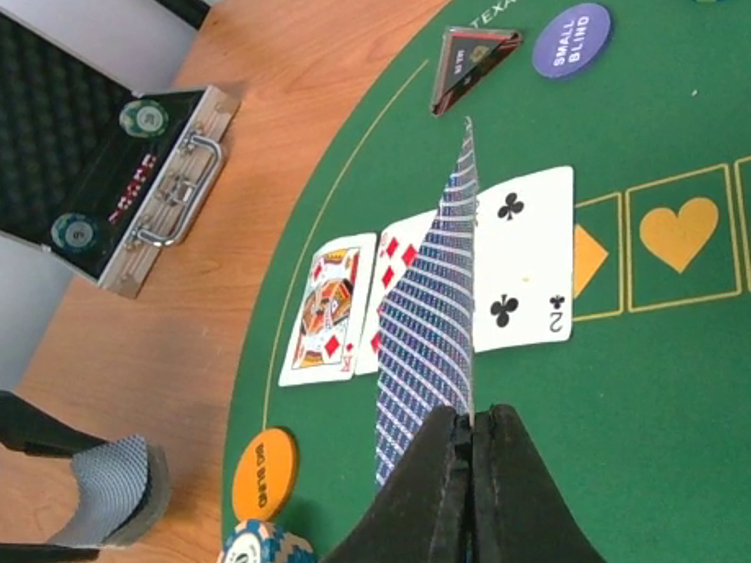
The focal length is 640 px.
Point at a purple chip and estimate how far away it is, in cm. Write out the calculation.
Pixel: (570, 40)
Edges: (539, 73), (604, 8)
Span in pixels = √((604 - 539)² + (73 - 8)²) = 92 px
Actual span ≈ 4.6 cm
Depth = focal length · actual span / span in pixels = 640 · 4.6 / 92 = 32.0 cm
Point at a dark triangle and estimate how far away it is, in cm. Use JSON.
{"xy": [473, 67], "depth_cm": 37.2}
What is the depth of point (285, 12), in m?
0.650
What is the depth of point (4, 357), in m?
0.698
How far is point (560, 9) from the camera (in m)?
0.359
